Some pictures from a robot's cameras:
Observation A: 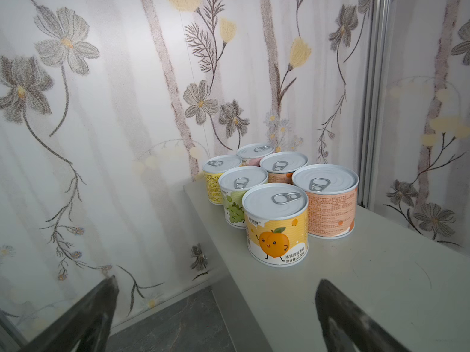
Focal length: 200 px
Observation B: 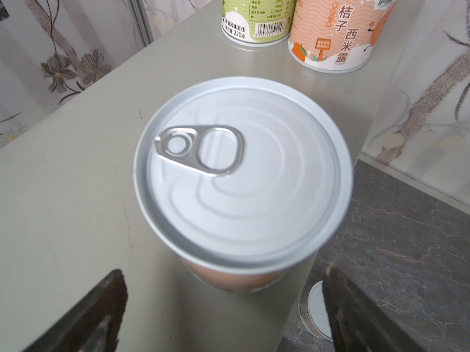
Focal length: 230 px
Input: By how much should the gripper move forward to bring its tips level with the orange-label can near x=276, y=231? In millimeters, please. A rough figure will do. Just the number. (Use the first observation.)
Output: 100
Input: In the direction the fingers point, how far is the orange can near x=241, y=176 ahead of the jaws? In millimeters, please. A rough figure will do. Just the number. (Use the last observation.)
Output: 13
